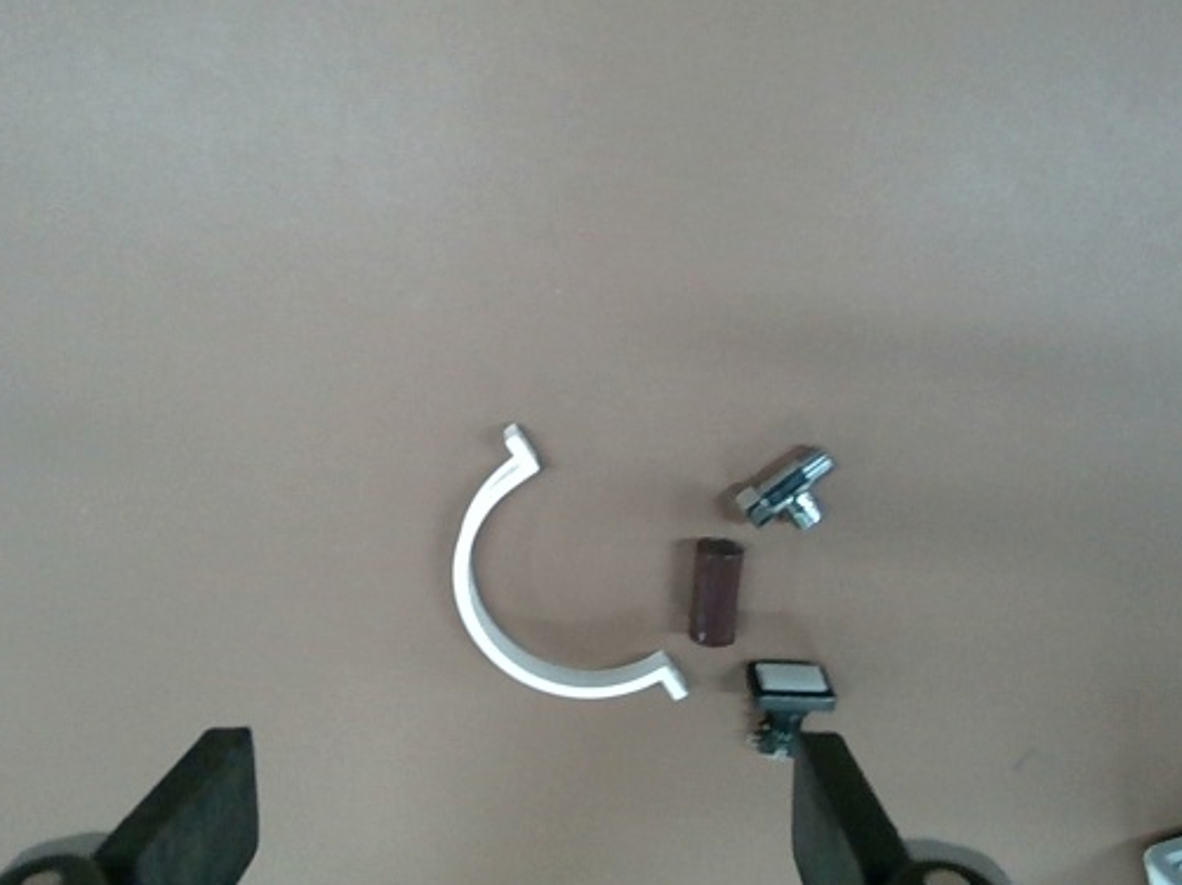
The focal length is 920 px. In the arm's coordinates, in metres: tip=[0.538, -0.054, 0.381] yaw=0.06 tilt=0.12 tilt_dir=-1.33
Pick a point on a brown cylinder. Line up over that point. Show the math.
Brown cylinder: pixel (716, 591)
Where the gripper would land: (549, 410)
Gap right in the image: about 0.098 m
Gap up in the image: about -0.109 m
Image right, in the arm's axes = (cos(yaw), sin(yaw)) = (cos(0.06), sin(0.06)) = (0.998, 0.060)
Image up, in the arm's axes = (-sin(yaw), cos(yaw)) = (-0.060, 0.998)
Move = gap right * image right + gap up * image up = 0.098 * (0.998, 0.060) + (-0.109) * (-0.060, 0.998) = (0.104, -0.103) m
Target = tip + move = (0.538, -0.054) + (0.104, -0.103) = (0.642, -0.157) m
Length of the move = sqrt(0.104^2 + (-0.103)^2) = 0.146 m
Lined up before moving (within 0.02 m)? 0.146 >= 0.02, so no
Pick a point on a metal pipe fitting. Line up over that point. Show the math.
Metal pipe fitting: pixel (785, 490)
Where the gripper would land: (549, 410)
Gap right in the image: about 0.138 m
Gap up in the image: about -0.048 m
Image right, in the arm's axes = (cos(yaw), sin(yaw)) = (cos(0.06), sin(0.06)) = (0.998, 0.060)
Image up, in the arm's axes = (-sin(yaw), cos(yaw)) = (-0.060, 0.998)
Move = gap right * image right + gap up * image up = 0.138 * (0.998, 0.060) + (-0.048) * (-0.060, 0.998) = (0.141, -0.040) m
Target = tip + move = (0.538, -0.054) + (0.141, -0.040) = (0.679, -0.094) m
Length of the move = sqrt(0.141^2 + (-0.040)^2) = 0.147 m
Lined up before moving (within 0.02 m)? 0.147 >= 0.02, so no
